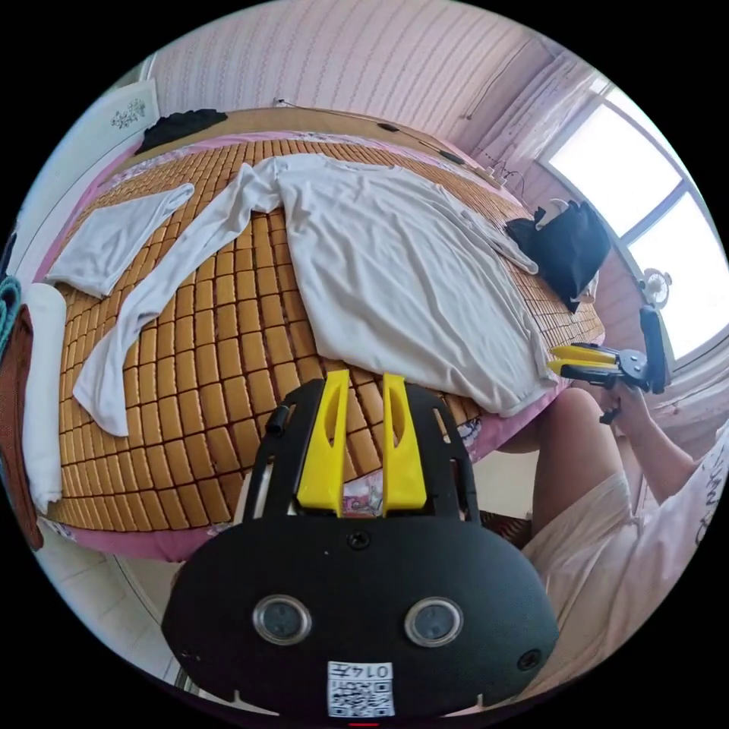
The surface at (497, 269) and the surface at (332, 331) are 39.3 cm apart.
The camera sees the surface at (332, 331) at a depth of 21.2 cm.
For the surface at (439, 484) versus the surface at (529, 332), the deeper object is the surface at (529, 332).
